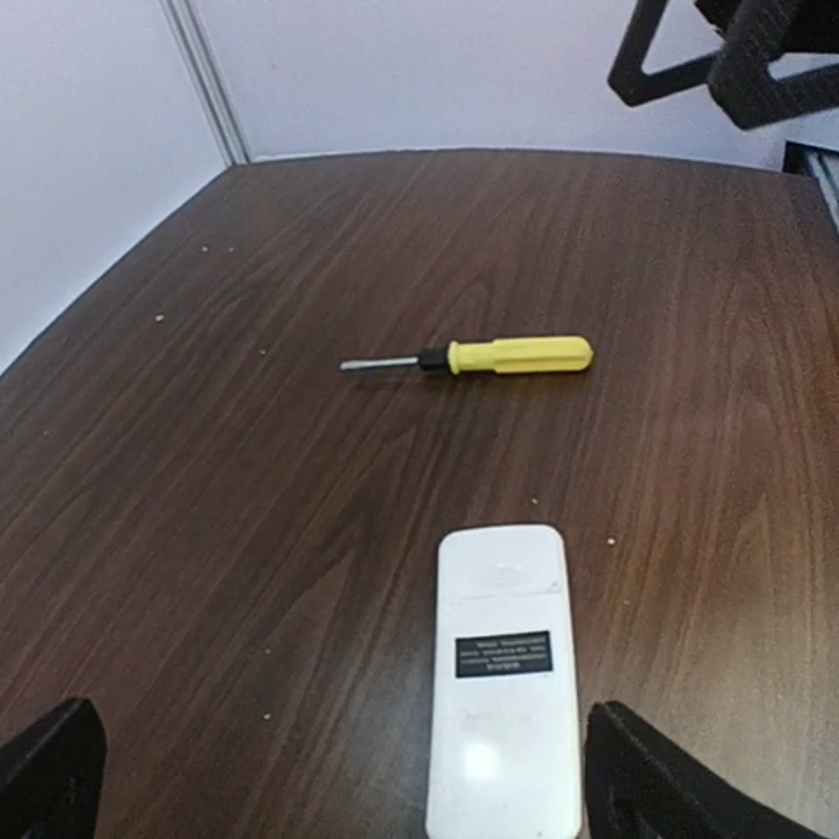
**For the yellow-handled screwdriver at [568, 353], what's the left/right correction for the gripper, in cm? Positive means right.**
12.6

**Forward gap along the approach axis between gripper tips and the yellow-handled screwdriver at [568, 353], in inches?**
9.4

